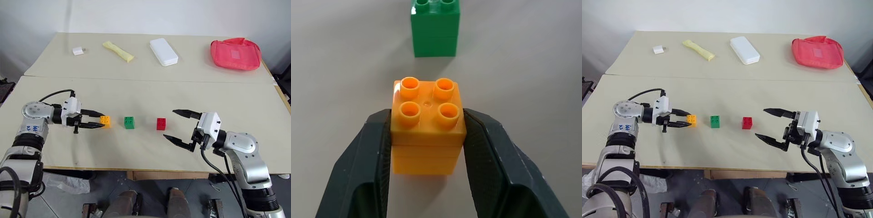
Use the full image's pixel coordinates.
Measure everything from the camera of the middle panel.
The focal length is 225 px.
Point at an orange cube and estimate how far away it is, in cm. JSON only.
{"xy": [427, 124], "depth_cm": 9.0}
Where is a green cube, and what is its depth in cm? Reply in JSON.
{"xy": [435, 19], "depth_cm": 14.2}
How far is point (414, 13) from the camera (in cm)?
14.1
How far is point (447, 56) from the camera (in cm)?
16.6
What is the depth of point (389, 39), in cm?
18.6
